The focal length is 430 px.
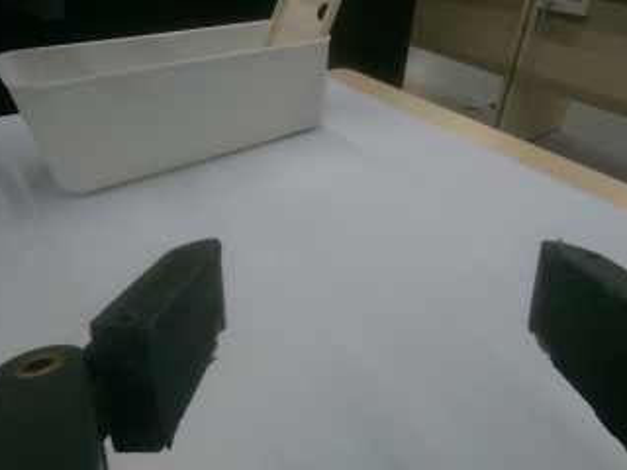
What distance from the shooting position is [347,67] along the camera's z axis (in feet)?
4.376

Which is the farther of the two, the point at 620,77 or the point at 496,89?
the point at 496,89

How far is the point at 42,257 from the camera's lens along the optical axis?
0.302 metres

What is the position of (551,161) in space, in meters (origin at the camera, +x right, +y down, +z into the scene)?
(0.270, -0.083, 0.466)

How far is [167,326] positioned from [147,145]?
32.9 centimetres

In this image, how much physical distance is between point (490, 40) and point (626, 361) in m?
1.984

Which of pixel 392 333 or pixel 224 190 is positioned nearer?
pixel 392 333

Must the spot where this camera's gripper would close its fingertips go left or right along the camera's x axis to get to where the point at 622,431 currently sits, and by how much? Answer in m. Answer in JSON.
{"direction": "right", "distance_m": 0.039}

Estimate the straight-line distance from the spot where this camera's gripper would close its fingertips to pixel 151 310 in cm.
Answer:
6.1

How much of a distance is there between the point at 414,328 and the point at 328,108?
0.336 meters

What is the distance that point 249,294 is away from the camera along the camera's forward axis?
0.904ft

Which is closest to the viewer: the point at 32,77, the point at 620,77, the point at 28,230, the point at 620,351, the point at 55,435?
the point at 55,435

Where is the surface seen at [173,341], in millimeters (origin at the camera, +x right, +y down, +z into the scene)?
(-23, 17, 71)

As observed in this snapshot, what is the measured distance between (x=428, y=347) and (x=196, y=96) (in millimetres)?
274

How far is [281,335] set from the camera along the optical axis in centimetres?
24.9

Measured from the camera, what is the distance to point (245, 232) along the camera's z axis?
32.6cm

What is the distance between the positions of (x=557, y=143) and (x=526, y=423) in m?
2.239

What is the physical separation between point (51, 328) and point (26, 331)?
0.043 ft

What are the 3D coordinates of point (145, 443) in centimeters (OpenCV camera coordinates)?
(-2.6, 3.3, 6.8)

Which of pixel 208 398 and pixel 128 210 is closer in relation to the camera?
pixel 208 398

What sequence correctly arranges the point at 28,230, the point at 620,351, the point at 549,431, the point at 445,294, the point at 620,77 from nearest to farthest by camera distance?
the point at 620,351 → the point at 549,431 → the point at 445,294 → the point at 28,230 → the point at 620,77

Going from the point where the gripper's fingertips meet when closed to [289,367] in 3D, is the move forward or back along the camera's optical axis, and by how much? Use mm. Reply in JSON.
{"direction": "forward", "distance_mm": 121}

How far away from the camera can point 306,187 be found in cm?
37.5

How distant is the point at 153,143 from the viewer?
1.202 feet

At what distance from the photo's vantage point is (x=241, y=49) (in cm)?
46.9

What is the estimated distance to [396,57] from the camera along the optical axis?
144.2 centimetres

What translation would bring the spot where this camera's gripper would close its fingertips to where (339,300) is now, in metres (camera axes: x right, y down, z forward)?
(0.002, 0.035, 0.159)
